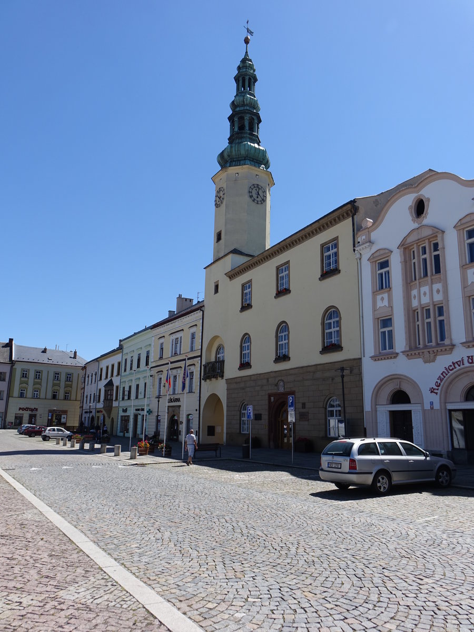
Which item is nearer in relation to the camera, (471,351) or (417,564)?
(417,564)

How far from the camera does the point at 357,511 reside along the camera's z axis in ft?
36.0

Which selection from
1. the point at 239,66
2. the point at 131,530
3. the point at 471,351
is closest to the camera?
the point at 131,530

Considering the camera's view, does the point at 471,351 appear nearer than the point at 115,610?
No

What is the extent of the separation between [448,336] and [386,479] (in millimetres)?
9791

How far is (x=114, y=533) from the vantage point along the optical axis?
28.1ft

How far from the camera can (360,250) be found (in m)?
26.7

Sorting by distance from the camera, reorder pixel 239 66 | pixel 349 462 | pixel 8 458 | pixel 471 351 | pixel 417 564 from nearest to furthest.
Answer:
pixel 417 564
pixel 349 462
pixel 471 351
pixel 8 458
pixel 239 66

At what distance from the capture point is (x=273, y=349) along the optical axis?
3369cm

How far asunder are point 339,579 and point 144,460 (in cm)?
2038

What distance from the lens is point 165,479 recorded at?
676 inches

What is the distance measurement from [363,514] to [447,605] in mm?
5528

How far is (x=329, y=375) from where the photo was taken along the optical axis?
2778 cm

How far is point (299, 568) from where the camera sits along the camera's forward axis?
6.53 m

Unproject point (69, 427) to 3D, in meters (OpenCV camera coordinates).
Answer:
(-25.24, 16.90, 75.56)

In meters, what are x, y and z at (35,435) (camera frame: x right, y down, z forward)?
(-23.52, 13.89, 58.28)

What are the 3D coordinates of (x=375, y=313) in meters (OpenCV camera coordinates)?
(6.98, -0.12, 25.19)

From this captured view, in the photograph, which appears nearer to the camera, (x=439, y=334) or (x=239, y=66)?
(x=439, y=334)

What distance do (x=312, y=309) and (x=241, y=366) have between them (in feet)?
28.6

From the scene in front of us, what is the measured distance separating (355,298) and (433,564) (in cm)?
2092

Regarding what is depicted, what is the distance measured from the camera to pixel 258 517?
1018cm

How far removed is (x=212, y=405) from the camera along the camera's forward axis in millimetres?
41875

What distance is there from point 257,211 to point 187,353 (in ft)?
46.6
